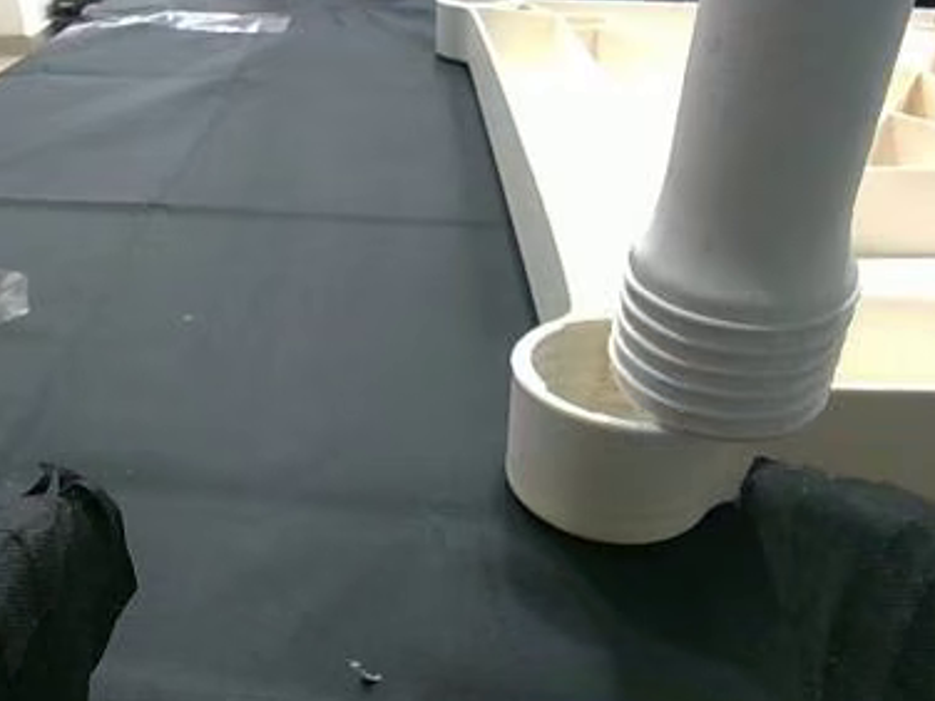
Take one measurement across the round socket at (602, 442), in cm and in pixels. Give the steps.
Real size ≈ 5.4 cm
Opposite edges: (513, 372), (699, 518)
Apparent size = √((699 - 513)² + (518 - 372)²) = 236 px
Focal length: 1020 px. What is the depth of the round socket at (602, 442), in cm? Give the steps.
Depth = focal length · real size / apparent size = 1020 · 5.4 / 236 = 23.3 cm
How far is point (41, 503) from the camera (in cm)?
8.9
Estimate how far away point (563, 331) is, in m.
0.255
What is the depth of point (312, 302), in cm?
35.4
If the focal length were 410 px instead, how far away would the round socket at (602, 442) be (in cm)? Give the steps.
Depth = focal length · real size / apparent size = 410 · 5.4 / 236 = 9.4 cm
